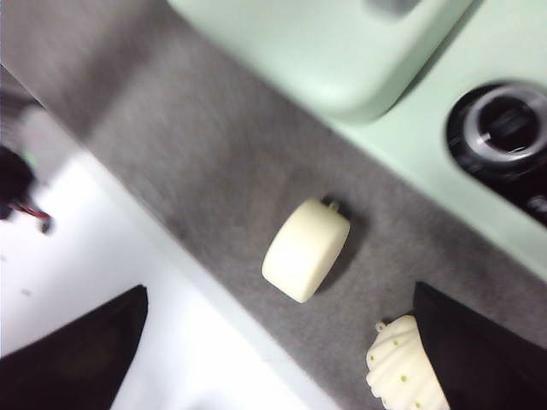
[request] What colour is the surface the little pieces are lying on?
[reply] The surface is grey.
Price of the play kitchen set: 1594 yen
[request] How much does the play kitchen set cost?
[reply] The play kitchen set costs 1594 yen.
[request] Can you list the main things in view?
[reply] Two pale toy-like pieces, a toy sink and stove, gripper fingers
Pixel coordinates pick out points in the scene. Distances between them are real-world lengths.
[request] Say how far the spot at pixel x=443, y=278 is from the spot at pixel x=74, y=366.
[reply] 8.2 in
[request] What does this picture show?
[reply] It looks down past dark gripper fingers at two small pale objects on a grey surface, beside what looks like a mint-green toy kitchen with a basin and a dark burner.
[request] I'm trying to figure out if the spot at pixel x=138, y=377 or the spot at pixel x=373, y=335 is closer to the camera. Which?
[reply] the spot at pixel x=373, y=335
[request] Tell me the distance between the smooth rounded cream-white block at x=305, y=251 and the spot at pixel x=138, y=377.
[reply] 7.8 in
